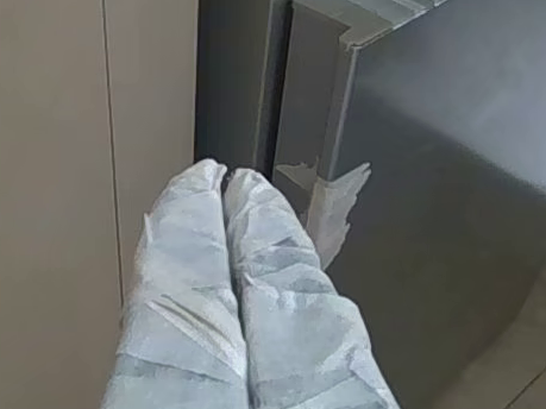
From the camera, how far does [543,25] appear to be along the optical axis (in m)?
0.588

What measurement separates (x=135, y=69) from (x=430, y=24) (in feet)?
0.565

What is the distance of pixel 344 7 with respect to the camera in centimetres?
44.9

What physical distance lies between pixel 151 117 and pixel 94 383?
23.3cm

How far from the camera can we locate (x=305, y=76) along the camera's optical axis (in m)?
0.465

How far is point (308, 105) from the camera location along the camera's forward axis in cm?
47.0

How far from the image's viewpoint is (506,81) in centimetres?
59.3

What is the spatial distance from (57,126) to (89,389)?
25.3cm

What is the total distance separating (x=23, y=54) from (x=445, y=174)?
0.354 metres

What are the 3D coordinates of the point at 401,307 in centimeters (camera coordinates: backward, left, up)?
(-74.0, -11.6, -9.5)

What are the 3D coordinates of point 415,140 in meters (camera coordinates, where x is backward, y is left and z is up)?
(-0.536, -0.092, 0.042)

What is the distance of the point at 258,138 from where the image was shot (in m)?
0.509

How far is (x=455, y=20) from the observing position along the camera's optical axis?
483mm

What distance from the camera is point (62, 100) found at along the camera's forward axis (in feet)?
1.307

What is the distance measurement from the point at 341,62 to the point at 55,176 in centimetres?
17.1

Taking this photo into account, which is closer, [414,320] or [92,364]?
[92,364]

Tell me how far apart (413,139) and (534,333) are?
2.719 ft

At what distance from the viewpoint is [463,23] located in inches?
19.39

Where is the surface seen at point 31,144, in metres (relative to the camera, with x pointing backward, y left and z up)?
(-0.398, 0.129, 0.033)
